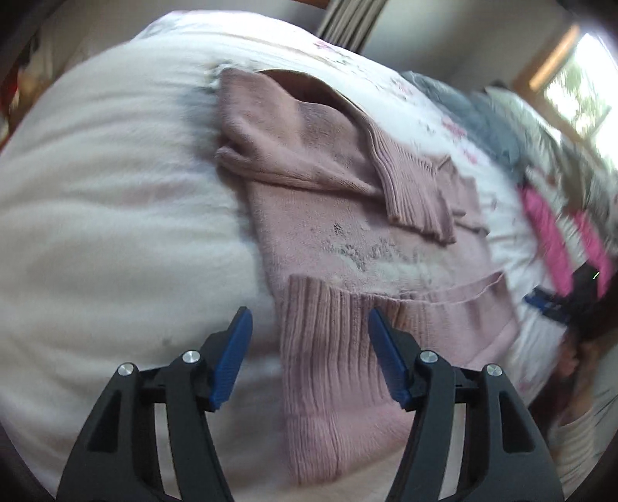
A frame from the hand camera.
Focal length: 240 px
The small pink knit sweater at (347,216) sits 21.1 centimeters from the camera.
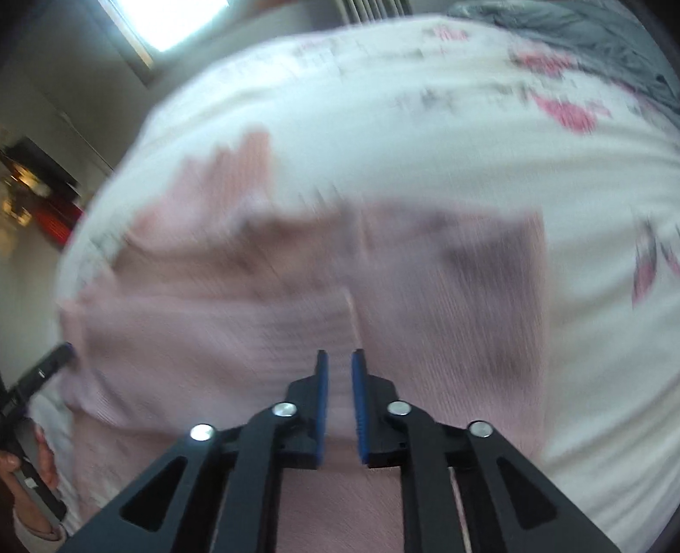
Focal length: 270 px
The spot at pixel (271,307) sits 18.6 centimeters from the camera.
